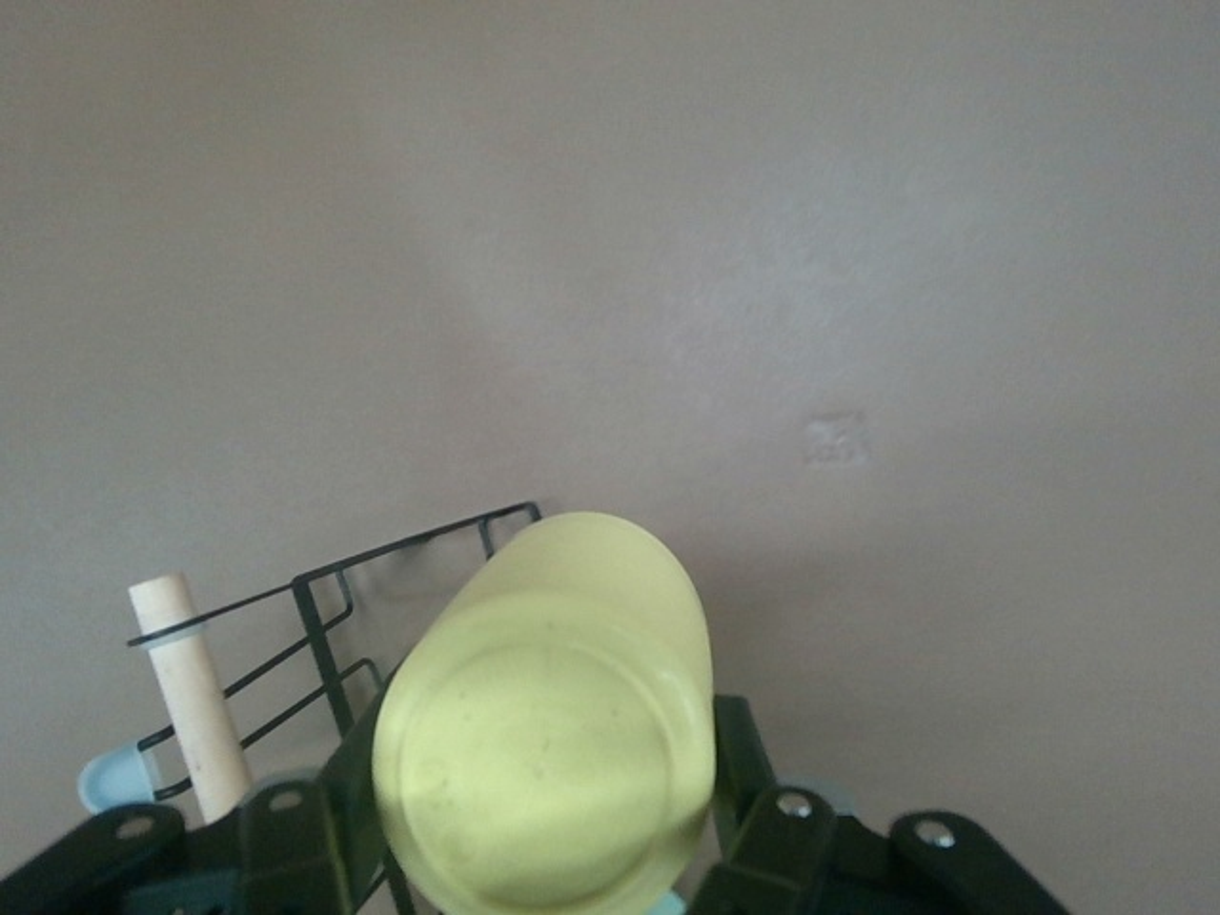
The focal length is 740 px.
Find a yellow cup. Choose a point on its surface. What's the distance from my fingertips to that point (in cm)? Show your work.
Where the fingertips would meet: pixel (566, 729), depth ≈ 16.4 cm
Yellow cup: pixel (544, 748), depth ≈ 11.9 cm
Forward = object depth - fingertip depth = 11.9 - 16.4 = -4.5 cm
Right of the fingertips ≈ -0.1 cm
Down from the fingertips ≈ -1.3 cm
Distance = √(forward² + right² + down²) = √((-4.5)² + (-0.1)² + (-1.3)²) = 4.7 cm
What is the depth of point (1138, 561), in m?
0.32
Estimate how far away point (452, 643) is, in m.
0.12
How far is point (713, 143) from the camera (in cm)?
34.5
